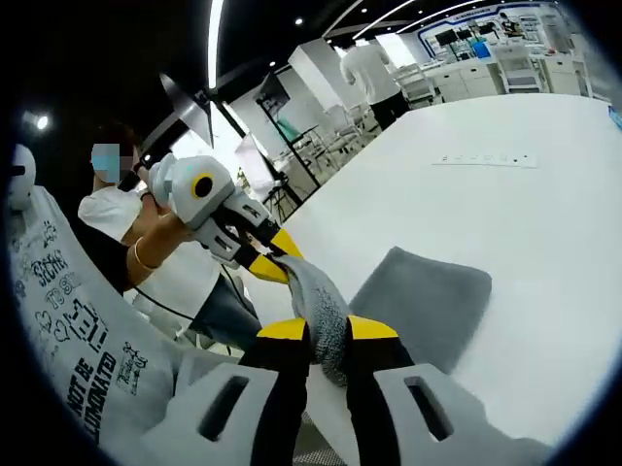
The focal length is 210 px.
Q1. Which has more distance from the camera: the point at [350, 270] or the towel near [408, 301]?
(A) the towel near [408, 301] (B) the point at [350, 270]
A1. B

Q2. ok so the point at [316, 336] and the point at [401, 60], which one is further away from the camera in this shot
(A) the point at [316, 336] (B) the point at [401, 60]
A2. B

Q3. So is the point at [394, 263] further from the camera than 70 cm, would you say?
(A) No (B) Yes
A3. A

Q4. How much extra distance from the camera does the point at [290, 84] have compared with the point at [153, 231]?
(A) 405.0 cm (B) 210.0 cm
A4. A

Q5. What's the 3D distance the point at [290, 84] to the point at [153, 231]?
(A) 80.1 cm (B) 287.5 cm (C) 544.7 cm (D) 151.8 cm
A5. C

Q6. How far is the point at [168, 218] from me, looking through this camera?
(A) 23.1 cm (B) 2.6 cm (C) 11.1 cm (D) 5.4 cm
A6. A

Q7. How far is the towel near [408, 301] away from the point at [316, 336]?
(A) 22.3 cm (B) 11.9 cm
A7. A

